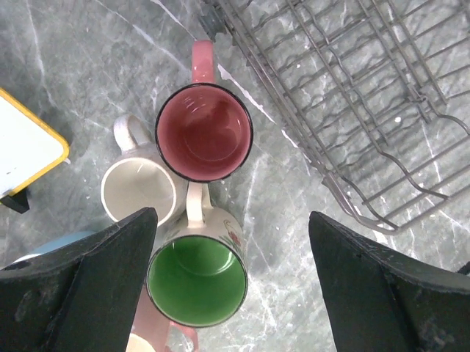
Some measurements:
Suppose the image is a map with north at the top. Is the pale pink cup located at (150, 325) north of the dark pink-red cup located at (203, 125)?
Options: no | yes
Answer: no
If you scatter-plot the objects' pixel coordinates on matplotlib's default y-up axes without inverting them, which of the dark pink-red cup located at (203, 125) or the pale pink cup located at (150, 325) is plotted lower?
Options: the dark pink-red cup | the pale pink cup
Answer: the dark pink-red cup
